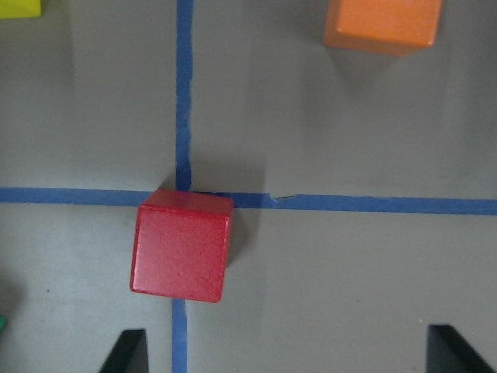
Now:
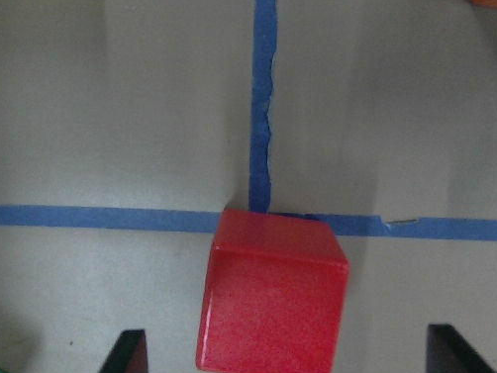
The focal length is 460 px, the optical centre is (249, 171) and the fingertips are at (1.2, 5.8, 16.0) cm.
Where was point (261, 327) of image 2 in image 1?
[173, 259]
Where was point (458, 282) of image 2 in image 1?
[326, 240]
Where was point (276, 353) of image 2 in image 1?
[183, 277]
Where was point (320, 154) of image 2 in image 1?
[225, 150]
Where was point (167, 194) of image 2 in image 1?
[118, 178]
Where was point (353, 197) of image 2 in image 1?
[250, 180]
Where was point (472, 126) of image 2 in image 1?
[329, 130]
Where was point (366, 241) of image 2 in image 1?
[261, 212]
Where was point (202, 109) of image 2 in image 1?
[141, 118]
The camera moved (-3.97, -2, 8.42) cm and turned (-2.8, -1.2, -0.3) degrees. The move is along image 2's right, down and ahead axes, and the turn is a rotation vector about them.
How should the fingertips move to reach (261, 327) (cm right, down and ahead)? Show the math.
Match in image 1: (173, 259)
Lens distortion: small
Corrected for the turn = (173, 259) rotated by (2.8, 1.2, 0.3) degrees = (183, 235)
Disparity in y = 235 - 327 = -92 px
Pixels from centre = 235 - 171 = 64 px
Depth = (focal length * move down - pixels from centre * move ahead) / disparity = (460 * (-2) - 64 * 8.42) / (-92) = (-920 - 538.88) / (-92) = -1458.88 / (-92) = 15.9 cm
Right of the camera = (x - centre x) * depth / focal length = (261 - 249) * 15.9 / 460 = 0.4 cm
Down from the camera = (y - centre y) * depth / focal length = (327 - 171) * 15.9 / 460 = 5.4 cm
Offset = (right, down, depth) - fingertips = (0.4, 5.4, 15.9) - (1.2, 5.8, 16.0) = (-0.8, -0.4, -0.1) cm
Between the fingers? yes
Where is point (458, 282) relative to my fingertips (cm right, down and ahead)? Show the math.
Match in image 1: (326, 240)
Lens distortion: small
Corrected for the turn = (326, 240) rotated by (2.8, 1.2, 0.3) degrees = (335, 218)
Disparity in x = 335 - 458 = -123 px
Pixels from centre = 335 - 249 = 86 px
Depth = (focal length * move right - pixels from centre * move ahead) / disparity = (460 * (-3.97) - 86 * 8.42) / (-123) = (-1826.2 - 724.12) / (-123) = -2550.32 / (-123) = 20.7 cm
Right of the camera = (x - centre x) * depth / focal length = (458 - 249) * 20.7 / 460 = 9.4 cm
Down from the camera = (y - centre y) * depth / focal length = (282 - 171) * 20.7 / 460 = 5.0 cm
Offset = (right, down, depth) - fingertips = (9.4, 5.0, 20.7) - (1.2, 5.8, 16.0) = (8.2, -0.8, 4.7) cm
Between the fingers? no
